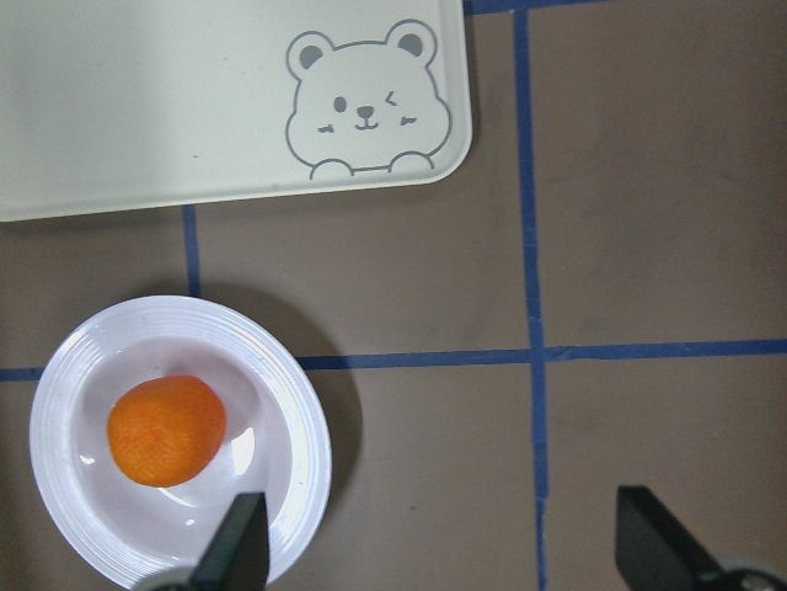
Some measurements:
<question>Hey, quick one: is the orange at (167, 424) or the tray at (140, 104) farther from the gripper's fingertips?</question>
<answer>tray</answer>
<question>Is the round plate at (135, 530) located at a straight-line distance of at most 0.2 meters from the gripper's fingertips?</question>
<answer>no</answer>
